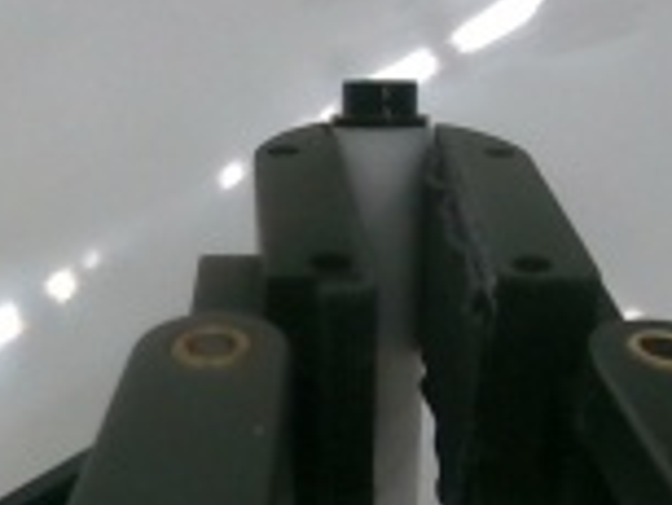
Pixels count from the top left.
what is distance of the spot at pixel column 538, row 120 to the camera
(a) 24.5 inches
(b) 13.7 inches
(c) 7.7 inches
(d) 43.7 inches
c
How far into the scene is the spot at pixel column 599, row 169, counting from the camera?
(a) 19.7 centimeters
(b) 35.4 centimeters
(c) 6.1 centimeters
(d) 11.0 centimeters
a
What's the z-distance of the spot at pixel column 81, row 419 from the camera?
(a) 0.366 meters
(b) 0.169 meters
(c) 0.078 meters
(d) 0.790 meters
b
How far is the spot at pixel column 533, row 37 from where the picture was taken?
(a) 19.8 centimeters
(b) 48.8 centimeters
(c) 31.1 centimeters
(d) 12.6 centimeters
a
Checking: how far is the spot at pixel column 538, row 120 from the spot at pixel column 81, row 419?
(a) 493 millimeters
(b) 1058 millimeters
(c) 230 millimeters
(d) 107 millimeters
d
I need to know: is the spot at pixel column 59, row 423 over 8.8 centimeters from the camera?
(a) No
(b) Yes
b
